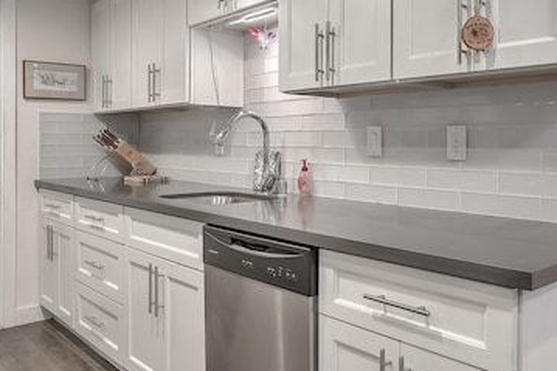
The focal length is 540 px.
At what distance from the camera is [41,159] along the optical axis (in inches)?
148

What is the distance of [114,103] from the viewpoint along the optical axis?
359 cm

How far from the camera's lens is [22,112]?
3.68 meters

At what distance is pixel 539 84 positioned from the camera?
1.58 meters

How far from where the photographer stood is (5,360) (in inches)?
125

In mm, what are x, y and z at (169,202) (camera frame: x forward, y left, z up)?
(2270, 425, -63)

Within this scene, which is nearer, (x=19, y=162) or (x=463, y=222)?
(x=463, y=222)

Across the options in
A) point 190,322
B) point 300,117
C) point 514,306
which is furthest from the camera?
point 300,117

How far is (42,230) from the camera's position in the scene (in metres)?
3.71

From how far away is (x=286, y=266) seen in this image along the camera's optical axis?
1623 millimetres

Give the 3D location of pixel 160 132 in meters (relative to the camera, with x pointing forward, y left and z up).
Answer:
(3.76, 0.77, 0.36)

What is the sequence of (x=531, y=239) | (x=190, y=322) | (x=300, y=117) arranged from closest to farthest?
(x=531, y=239) → (x=190, y=322) → (x=300, y=117)

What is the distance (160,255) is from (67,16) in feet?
7.37

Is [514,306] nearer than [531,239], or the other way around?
[514,306]

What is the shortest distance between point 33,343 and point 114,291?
1.02 metres

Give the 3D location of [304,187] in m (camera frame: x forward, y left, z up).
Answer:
(2.48, -0.13, 0.00)

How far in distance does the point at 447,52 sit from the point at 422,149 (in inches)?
20.7

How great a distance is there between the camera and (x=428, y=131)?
194 centimetres

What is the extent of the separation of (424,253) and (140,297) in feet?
5.29

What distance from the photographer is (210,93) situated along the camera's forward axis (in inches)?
112

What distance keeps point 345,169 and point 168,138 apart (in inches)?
66.7

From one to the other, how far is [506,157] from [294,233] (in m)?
0.74

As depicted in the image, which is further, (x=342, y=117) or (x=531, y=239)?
(x=342, y=117)
